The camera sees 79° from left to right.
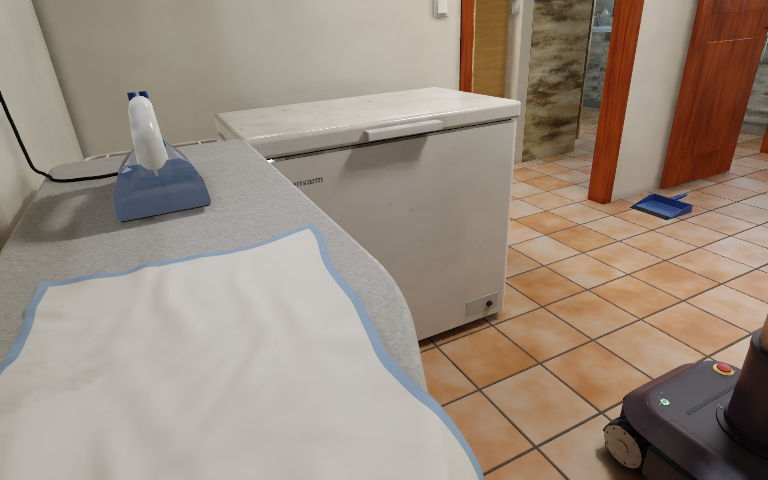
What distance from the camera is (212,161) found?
0.878m

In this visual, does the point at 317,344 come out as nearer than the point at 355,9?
Yes

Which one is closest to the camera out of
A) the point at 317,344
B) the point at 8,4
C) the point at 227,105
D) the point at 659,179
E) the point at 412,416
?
the point at 412,416

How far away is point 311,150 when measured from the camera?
1249 millimetres

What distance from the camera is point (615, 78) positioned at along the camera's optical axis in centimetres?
262.7

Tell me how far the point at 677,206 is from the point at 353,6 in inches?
88.25

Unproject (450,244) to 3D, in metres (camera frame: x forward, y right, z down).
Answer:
(1.595, 0.229, 0.015)

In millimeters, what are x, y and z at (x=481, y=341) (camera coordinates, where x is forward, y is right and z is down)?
(1740, 366, 381)

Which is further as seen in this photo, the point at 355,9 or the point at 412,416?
the point at 355,9

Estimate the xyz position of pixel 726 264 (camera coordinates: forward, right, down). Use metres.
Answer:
(2.162, 1.598, 0.114)

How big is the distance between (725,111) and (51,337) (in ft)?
12.396

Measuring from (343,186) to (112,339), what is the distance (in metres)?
0.993

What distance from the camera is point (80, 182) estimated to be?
0.794m

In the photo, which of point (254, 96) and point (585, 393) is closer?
point (585, 393)

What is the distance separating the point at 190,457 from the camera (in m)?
0.265

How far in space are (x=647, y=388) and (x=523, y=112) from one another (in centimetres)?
280.4

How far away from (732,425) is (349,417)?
1.183 metres

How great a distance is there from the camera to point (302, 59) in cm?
178.9

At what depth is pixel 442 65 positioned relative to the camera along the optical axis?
6.783 feet

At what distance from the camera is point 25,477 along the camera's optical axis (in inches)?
10.22

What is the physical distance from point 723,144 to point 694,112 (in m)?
0.487

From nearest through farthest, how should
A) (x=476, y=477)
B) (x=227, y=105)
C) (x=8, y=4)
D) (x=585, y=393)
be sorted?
(x=476, y=477) → (x=8, y=4) → (x=585, y=393) → (x=227, y=105)

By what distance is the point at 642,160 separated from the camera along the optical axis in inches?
115.68
